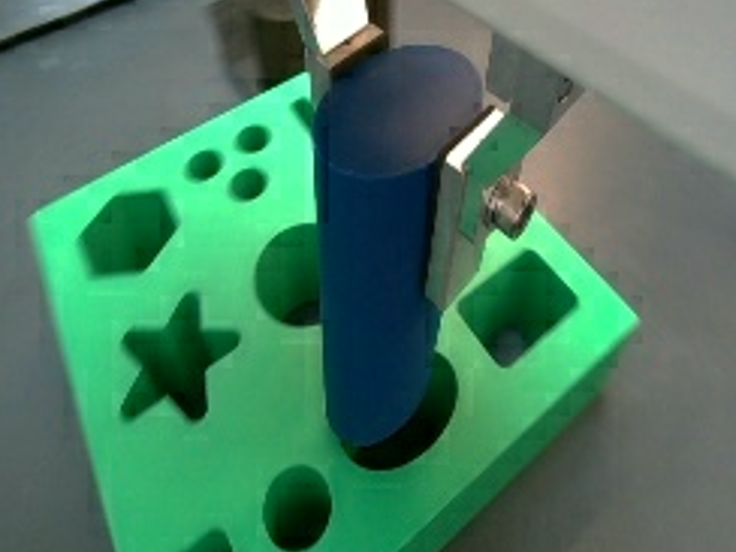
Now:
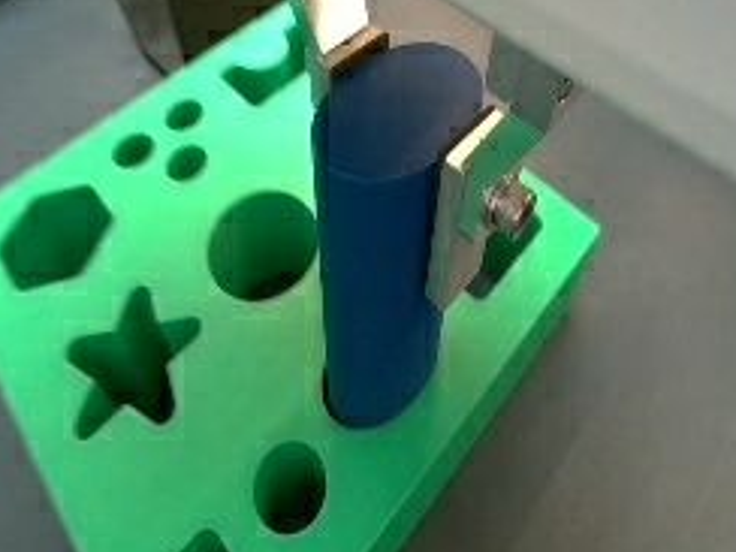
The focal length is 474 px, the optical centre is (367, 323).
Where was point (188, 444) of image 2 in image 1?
[213, 448]
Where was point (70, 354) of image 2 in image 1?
[125, 343]
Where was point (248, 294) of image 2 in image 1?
[288, 318]
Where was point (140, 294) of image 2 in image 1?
[192, 300]
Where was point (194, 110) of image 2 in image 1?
[262, 135]
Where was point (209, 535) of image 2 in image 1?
[219, 535]
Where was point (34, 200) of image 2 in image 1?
[114, 198]
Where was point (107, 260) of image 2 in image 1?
[166, 264]
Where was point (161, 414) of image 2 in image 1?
[194, 414]
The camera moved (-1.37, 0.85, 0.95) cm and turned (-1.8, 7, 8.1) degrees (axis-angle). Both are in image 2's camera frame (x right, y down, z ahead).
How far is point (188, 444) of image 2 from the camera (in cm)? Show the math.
Same point in image 1: (213, 448)
Lens distortion: small, but non-square pixels can throw off triangulation
Estimated depth ≈ 17.9 cm
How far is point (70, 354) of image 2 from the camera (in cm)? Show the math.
Same point in image 1: (125, 343)
Lens distortion: small
With the camera's turn undone = (125, 343) rotated by (1.8, -7, -8.1) degrees = (52, 370)
Disparity in x = 52 − 70 = -18 px
Pixels from centre = 52 − 367 = -315 px
Depth = (focal length × move right − pixels from centre × move ahead) / disparity = (474 × (-1.37) − (-315) × 0.95) / (-18) = (-649.38 − (-299.25)) / (-18) = -350.13 / (-18) = 19.5 cm
